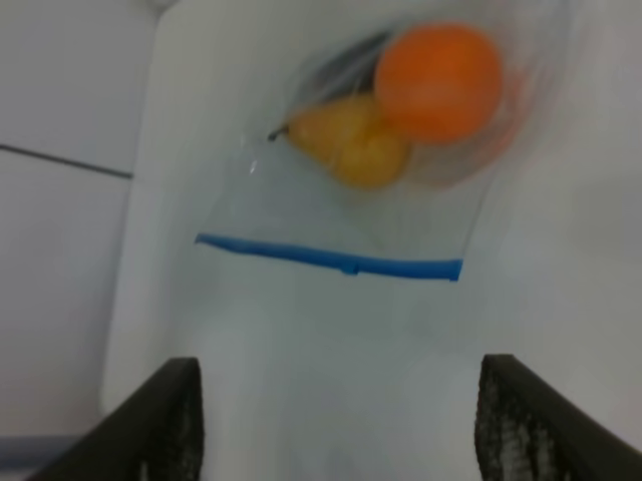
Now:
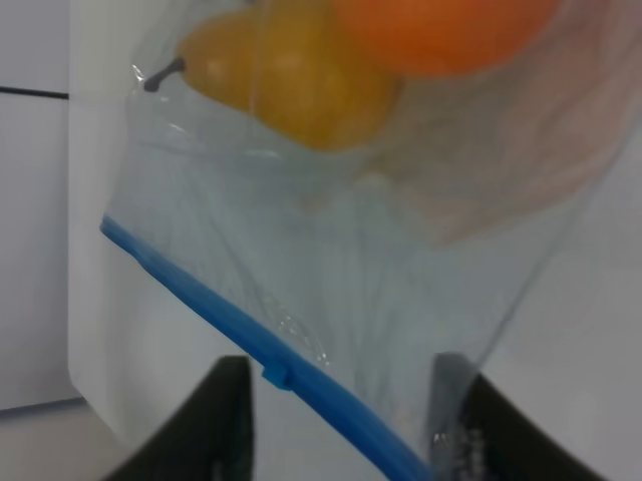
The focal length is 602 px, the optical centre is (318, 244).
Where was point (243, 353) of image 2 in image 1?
[273, 344]
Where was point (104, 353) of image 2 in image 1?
[141, 375]
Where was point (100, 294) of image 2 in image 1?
[144, 327]
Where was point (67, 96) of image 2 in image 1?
[131, 175]
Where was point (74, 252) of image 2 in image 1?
[121, 298]
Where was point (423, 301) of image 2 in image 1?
[407, 280]
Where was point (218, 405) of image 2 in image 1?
on the gripper
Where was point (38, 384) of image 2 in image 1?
[66, 417]
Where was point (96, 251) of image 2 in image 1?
[145, 293]
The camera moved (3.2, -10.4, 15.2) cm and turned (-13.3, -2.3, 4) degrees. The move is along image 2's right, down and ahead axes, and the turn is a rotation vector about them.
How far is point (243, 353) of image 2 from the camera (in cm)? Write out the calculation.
Same point in image 1: (273, 344)
Lens distortion: small
With the camera's turn undone = (273, 344) rotated by (13.3, 2.3, -4) degrees = (300, 205)
Parallax in y = 205 − 353 = -148 px
Pixels from centre = 205 − 244 = -39 px
Depth = (focal length × move down − pixels from centre × move ahead) / parallax = (602 × (-10.4) − (-39) × 15.2) / (-148) = (-6260.8 − (-592.8)) / (-148) = -5668 / (-148) = 38.3 cm
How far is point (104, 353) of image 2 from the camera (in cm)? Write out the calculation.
Same point in image 1: (141, 375)
Lens distortion: small
With the camera's turn undone = (141, 375) rotated by (13.3, 2.3, -4) degrees = (175, 243)
Parallax in y = 243 − 353 = -110 px
Pixels from centre = 243 − 244 = -1 px
Depth = (focal length × move down − pixels from centre × move ahead) / parallax = (602 × (-10.4) − (-1) × 15.2) / (-110) = (-6260.8 − (-15.2)) / (-110) = -6245.6 / (-110) = 56.8 cm
